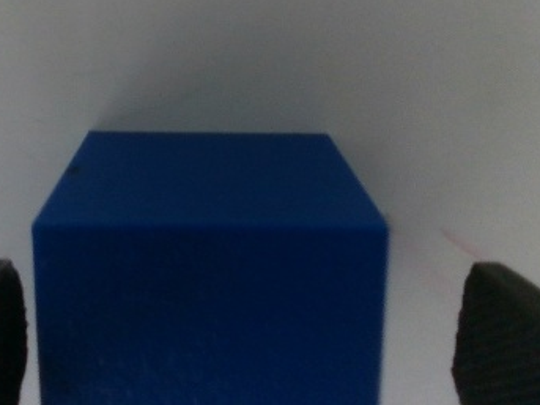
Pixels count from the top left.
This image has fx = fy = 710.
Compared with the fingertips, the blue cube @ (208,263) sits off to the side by 0.6 cm to the left.
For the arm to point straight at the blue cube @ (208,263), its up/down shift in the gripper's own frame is 1.3 cm up.
